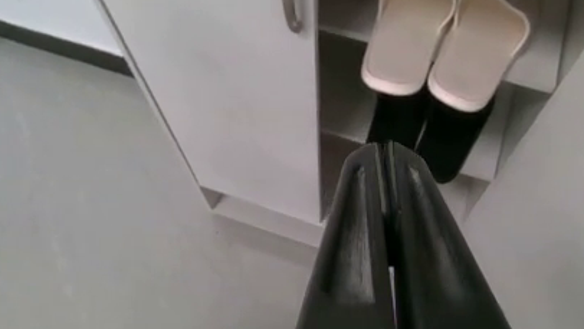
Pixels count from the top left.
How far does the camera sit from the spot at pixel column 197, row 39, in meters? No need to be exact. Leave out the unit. 0.59
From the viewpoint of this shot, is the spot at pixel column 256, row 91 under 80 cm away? yes
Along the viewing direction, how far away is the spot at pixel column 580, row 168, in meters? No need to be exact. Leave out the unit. 0.42
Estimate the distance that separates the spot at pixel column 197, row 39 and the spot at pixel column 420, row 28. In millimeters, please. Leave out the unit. 268
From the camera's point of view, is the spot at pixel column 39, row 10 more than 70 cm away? yes
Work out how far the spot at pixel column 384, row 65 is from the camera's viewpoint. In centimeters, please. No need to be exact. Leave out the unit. 53
